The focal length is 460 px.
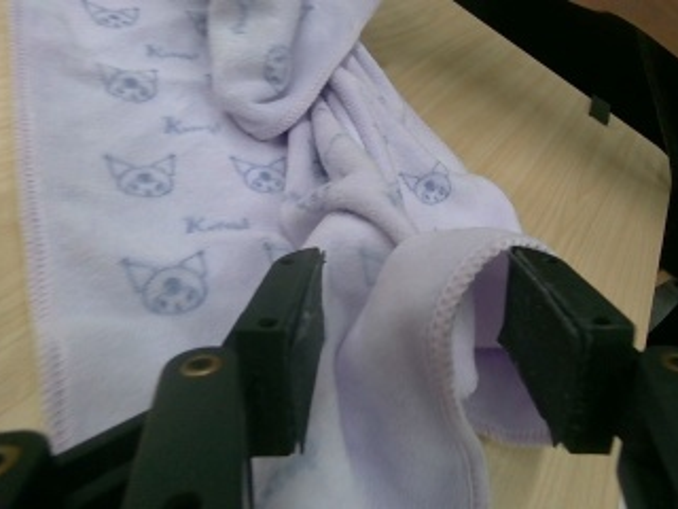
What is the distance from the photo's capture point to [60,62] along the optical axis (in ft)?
0.713

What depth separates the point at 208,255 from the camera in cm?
18.7

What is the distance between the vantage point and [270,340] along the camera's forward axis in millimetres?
75

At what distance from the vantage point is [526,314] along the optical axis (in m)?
0.088

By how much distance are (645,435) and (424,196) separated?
0.189m

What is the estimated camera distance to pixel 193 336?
166 mm

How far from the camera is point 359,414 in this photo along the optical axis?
0.449 feet

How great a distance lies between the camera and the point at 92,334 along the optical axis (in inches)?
5.94

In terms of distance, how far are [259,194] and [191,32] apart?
4.36 inches

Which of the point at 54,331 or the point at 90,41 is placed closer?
the point at 54,331

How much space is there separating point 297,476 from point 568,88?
0.446 m

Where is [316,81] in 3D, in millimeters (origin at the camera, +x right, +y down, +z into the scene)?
(-11, -87, 232)

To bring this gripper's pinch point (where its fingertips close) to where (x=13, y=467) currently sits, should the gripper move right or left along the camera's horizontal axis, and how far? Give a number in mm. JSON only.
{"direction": "left", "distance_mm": 55}

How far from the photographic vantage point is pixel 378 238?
0.177m

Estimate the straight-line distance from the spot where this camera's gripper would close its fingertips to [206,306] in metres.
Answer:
0.091

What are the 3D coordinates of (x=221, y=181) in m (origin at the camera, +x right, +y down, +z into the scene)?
(-0.053, -0.033, 0.213)

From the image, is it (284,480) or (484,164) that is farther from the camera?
(484,164)

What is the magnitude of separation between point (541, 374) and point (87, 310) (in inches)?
5.68

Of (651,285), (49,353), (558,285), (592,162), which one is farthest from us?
(592,162)

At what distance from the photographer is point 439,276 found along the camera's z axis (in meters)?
0.106

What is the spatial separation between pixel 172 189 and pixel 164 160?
0.053 feet

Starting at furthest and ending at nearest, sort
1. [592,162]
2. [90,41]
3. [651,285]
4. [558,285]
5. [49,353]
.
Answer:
[592,162]
[651,285]
[90,41]
[49,353]
[558,285]

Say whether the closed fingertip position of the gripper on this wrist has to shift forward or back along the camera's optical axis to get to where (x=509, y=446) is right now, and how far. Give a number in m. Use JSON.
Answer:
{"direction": "forward", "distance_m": 0.070}

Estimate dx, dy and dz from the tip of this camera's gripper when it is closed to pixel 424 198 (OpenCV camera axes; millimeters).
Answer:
(28, -37, 129)

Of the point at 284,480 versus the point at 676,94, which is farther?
the point at 676,94

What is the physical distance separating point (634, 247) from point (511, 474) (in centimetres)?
20.5

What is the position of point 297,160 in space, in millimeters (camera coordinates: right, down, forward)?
(-20, -46, 228)
